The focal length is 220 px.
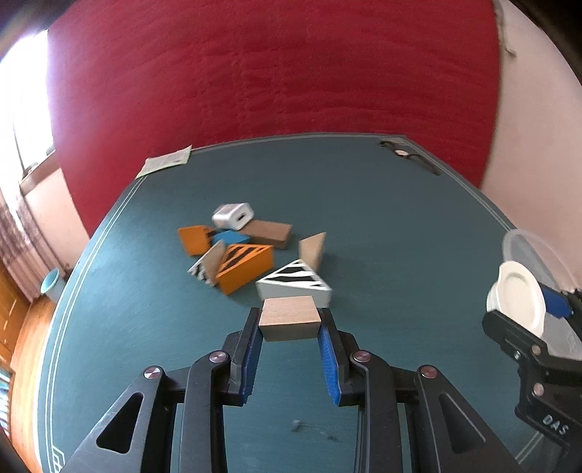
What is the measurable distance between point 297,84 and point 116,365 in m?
0.667

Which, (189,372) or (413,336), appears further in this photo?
(413,336)

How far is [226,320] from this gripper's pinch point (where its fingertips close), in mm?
83

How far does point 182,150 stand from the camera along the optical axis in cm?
51.0

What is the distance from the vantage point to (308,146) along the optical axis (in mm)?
474

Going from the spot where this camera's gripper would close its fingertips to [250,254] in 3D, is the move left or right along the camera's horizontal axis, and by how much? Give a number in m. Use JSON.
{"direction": "left", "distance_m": 0.037}

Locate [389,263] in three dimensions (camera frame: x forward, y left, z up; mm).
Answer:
(224, -103, -8)

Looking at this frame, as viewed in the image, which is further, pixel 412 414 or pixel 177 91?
pixel 177 91

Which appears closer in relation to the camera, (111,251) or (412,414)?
(412,414)

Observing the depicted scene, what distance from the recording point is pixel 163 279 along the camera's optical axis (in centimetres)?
21.9

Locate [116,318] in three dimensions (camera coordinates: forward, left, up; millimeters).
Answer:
(182, 190, -68)

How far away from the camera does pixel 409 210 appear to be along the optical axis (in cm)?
29.2

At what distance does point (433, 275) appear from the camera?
20.9cm

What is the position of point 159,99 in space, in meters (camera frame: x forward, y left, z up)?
(0.425, 0.364, 0.430)

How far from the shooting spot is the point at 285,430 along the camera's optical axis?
0.121m

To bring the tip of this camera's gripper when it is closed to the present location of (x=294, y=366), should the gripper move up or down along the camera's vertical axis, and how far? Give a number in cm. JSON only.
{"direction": "down", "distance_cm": 4.9}

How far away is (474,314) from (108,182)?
0.943 meters

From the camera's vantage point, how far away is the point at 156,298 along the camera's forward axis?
20.1cm

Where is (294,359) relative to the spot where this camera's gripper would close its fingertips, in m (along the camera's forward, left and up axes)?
(0.029, -0.002, -0.045)

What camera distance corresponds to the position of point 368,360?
0.248 ft

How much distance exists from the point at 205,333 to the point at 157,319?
0.056 meters

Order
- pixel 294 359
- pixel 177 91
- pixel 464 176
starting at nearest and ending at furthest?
1. pixel 294 359
2. pixel 177 91
3. pixel 464 176

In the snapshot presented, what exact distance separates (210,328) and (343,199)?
0.800 feet

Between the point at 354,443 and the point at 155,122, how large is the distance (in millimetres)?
753

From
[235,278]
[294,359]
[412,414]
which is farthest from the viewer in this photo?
[235,278]

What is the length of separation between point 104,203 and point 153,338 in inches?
29.04

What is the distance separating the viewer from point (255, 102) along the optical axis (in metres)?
0.489
